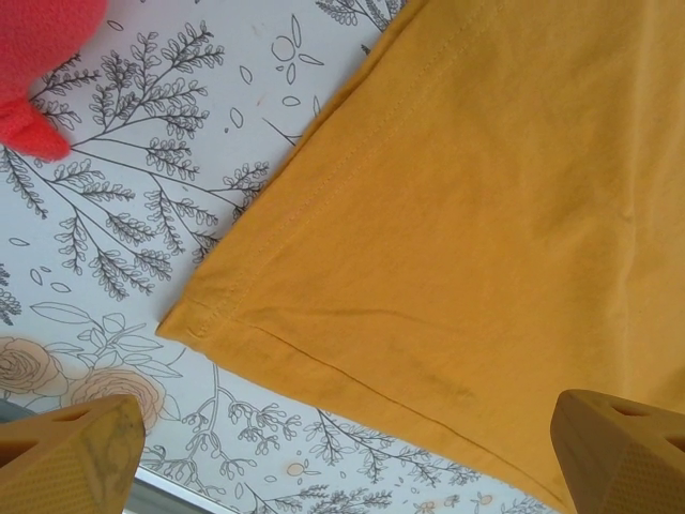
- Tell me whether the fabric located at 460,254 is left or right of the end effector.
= right
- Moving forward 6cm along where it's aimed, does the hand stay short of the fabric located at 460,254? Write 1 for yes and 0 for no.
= 1
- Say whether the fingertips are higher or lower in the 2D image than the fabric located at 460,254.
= lower
